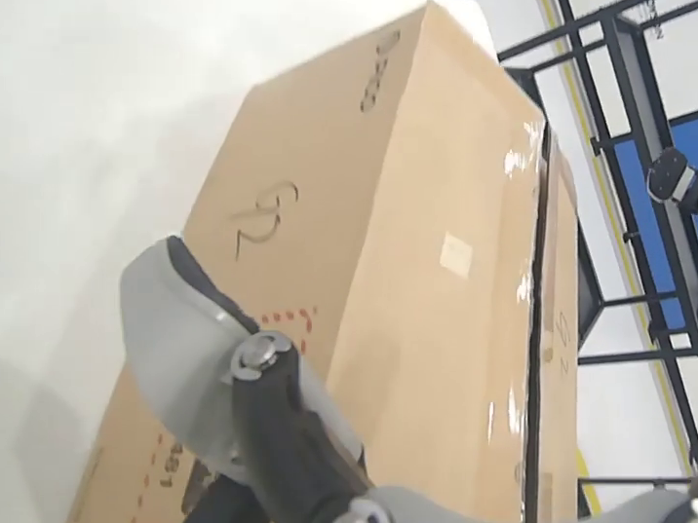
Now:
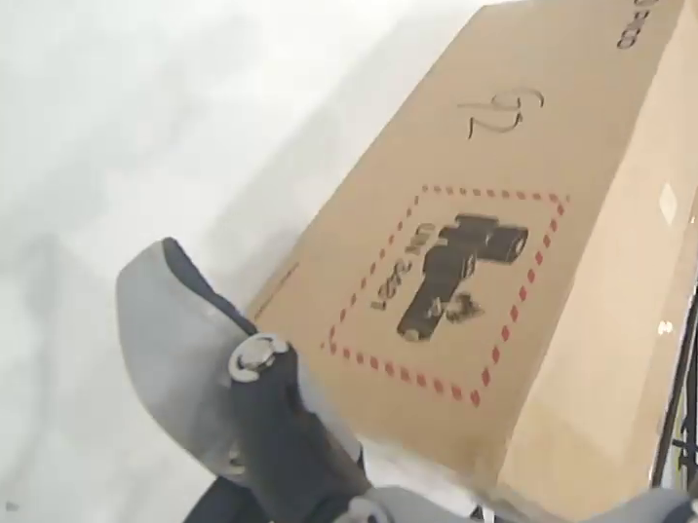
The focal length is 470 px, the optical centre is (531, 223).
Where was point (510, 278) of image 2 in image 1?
hidden
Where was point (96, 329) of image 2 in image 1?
out of view
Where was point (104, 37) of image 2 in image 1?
out of view
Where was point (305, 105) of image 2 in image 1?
[96, 287]
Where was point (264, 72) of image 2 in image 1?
[42, 269]
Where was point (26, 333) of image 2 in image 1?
out of view
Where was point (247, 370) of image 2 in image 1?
on the gripper
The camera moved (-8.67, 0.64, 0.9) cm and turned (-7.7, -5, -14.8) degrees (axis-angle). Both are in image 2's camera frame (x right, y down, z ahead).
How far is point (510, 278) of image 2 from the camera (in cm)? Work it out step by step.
Same point in image 1: hidden, so can't triangulate
Estimated depth ≈ 18.4 cm
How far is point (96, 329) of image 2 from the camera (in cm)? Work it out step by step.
Same point in image 1: out of view, so can't triangulate
Estimated depth ≈ 17.3 cm
